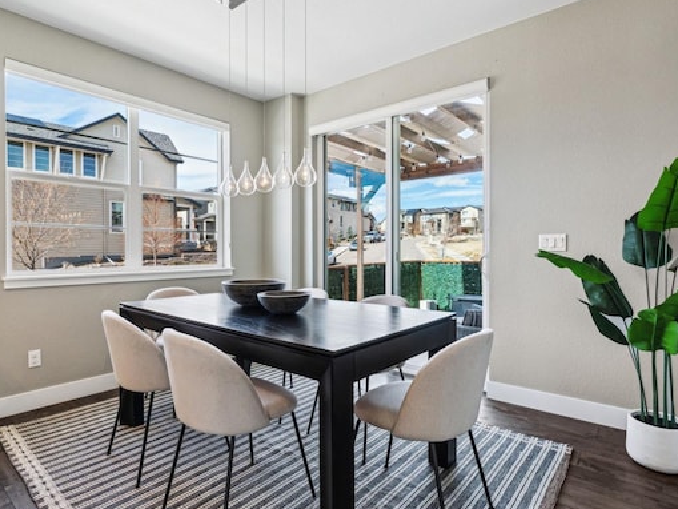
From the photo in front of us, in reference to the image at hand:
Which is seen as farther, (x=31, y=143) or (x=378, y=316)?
(x=31, y=143)

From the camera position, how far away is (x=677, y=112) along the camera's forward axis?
97.1 inches

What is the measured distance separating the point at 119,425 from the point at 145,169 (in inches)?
83.8

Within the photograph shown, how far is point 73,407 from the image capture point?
2836mm

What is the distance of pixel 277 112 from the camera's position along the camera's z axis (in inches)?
174

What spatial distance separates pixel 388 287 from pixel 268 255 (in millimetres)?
1469

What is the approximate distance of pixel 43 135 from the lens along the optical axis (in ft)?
9.64

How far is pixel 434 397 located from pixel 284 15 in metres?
2.69

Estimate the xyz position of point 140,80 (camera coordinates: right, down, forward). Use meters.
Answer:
(-1.71, -1.49, 3.46)

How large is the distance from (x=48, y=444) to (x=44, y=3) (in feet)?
9.16

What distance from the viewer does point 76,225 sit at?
122 inches

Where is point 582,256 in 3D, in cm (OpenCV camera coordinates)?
(161, 1, 276)

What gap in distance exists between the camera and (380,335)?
5.36 ft

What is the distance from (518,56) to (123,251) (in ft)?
11.3

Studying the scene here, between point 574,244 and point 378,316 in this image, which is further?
point 574,244

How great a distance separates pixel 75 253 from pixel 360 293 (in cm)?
252

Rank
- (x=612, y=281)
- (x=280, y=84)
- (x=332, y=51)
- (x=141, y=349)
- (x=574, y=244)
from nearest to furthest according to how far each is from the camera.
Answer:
(x=141, y=349) → (x=612, y=281) → (x=574, y=244) → (x=332, y=51) → (x=280, y=84)

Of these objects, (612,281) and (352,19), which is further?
(352,19)

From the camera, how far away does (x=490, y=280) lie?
3143 millimetres

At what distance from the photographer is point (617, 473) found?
207 cm

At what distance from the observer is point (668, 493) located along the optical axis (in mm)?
1913

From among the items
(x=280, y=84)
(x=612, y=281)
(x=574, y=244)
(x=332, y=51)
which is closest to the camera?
(x=612, y=281)

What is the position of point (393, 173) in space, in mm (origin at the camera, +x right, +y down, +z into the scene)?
(496, -739, 3770)
